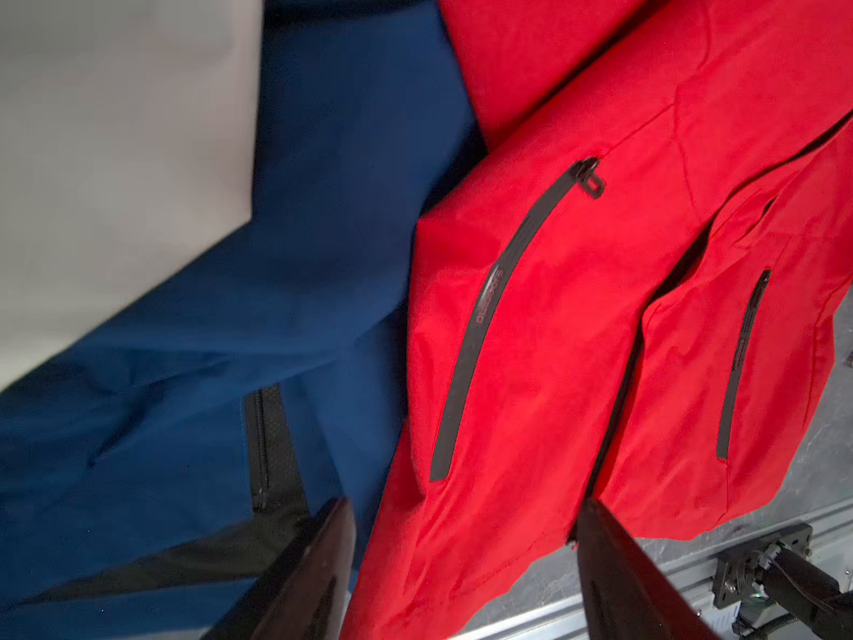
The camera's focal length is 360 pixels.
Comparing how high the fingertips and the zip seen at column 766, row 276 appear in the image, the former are lower.
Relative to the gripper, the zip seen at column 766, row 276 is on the right.
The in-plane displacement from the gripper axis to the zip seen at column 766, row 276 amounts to 0.28 m to the right and 0.03 m down.
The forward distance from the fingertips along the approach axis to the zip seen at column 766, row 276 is 0.25 m.
